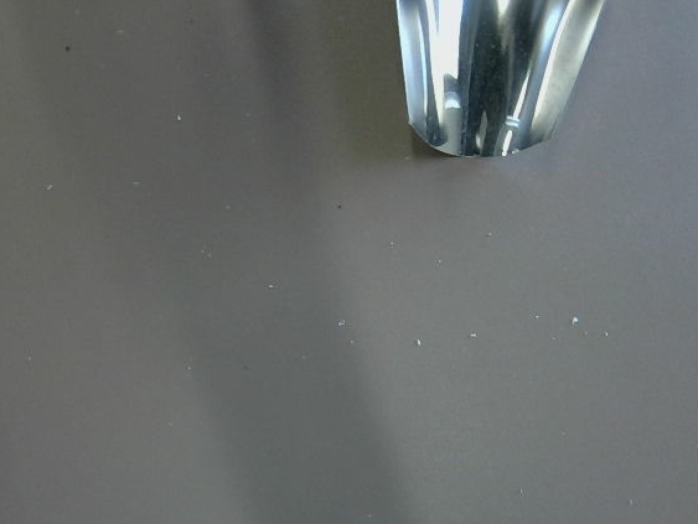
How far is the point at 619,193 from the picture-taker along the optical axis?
289 mm

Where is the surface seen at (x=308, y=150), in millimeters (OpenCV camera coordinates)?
(-21, -58, 298)

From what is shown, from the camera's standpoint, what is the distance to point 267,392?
321 millimetres

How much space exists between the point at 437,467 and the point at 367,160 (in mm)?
173

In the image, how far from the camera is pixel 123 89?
30.1 cm

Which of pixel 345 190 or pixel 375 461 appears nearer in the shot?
pixel 345 190

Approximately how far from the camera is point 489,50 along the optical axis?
0.867 ft

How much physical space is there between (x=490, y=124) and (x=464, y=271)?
7.6 centimetres

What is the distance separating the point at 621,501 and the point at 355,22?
290 millimetres

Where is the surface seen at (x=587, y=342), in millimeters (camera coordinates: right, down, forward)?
(124, 42, 303)

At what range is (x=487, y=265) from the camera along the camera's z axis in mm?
301

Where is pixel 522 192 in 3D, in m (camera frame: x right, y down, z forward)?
(0.088, -0.035, 0.293)

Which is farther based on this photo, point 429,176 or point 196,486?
point 196,486

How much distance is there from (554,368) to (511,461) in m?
0.057

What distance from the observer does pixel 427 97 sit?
0.883 feet

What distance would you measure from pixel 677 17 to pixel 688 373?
177 millimetres

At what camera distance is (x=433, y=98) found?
0.887 feet

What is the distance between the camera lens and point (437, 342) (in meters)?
0.309

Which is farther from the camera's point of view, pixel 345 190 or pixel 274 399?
pixel 274 399

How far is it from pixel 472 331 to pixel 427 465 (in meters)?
0.081

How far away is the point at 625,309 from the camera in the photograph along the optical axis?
0.298m
